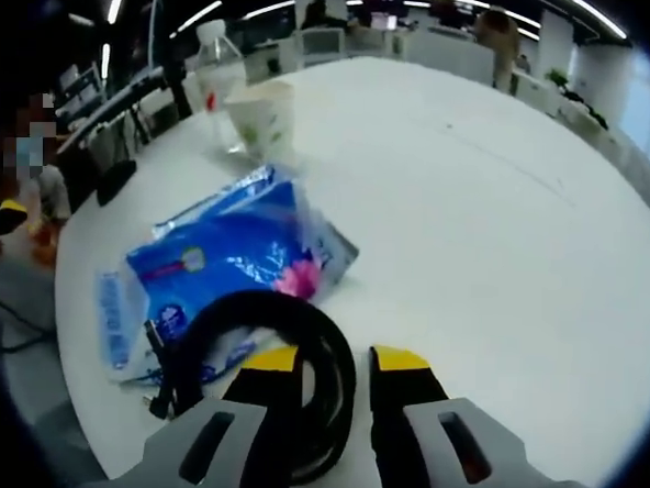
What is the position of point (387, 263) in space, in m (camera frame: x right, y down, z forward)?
(0.042, 0.013, 0.155)

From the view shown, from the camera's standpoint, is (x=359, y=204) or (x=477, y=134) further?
(x=477, y=134)

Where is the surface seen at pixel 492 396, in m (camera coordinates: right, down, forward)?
(0.100, 0.092, 0.090)

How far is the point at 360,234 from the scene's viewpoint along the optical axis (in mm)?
171

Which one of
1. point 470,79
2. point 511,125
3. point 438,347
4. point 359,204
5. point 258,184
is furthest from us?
point 470,79

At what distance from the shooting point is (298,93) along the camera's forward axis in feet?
1.321

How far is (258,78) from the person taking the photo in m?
3.280

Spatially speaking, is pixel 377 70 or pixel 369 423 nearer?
pixel 369 423

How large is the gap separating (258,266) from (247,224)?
0.027m

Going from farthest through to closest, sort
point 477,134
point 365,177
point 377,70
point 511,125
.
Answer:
point 377,70, point 511,125, point 477,134, point 365,177

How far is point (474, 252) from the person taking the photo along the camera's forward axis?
0.152m

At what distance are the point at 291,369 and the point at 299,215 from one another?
8.3 centimetres

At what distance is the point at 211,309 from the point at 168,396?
0.062 meters

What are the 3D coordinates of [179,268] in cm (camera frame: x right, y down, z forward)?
(-9.7, 1.7, 13.4)

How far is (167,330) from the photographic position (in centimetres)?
11.6

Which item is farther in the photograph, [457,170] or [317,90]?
[317,90]

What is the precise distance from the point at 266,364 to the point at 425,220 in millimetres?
154

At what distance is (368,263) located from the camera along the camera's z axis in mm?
156

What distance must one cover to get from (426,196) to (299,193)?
0.123 meters

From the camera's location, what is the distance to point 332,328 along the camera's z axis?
11.8cm

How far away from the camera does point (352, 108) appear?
32.5 centimetres

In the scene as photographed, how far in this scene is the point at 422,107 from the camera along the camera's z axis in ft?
1.078

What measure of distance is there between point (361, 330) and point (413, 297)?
0.039 meters
